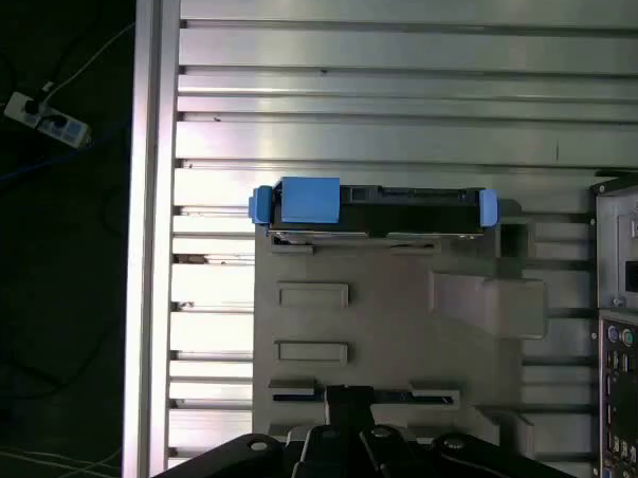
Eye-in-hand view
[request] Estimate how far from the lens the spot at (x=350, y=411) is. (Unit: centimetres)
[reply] It's 13 cm away.
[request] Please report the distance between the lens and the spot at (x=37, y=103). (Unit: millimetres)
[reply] Approximately 1170 mm.
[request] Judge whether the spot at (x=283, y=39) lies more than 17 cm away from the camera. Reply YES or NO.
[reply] YES
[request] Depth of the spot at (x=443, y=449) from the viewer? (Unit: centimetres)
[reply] Its depth is about 11 cm.
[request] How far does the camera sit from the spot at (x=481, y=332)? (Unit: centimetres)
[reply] Around 34 cm.
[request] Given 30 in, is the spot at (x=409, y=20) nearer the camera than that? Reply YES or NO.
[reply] YES
